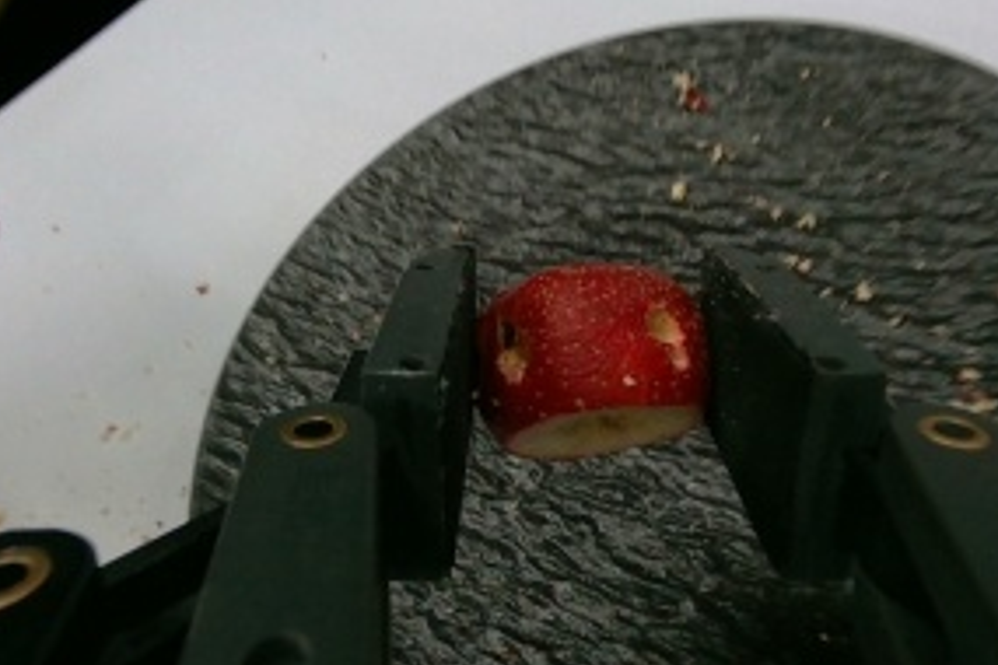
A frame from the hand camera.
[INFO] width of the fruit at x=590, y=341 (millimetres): 28
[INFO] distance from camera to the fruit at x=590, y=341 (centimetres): 9
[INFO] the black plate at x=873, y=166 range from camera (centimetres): 17
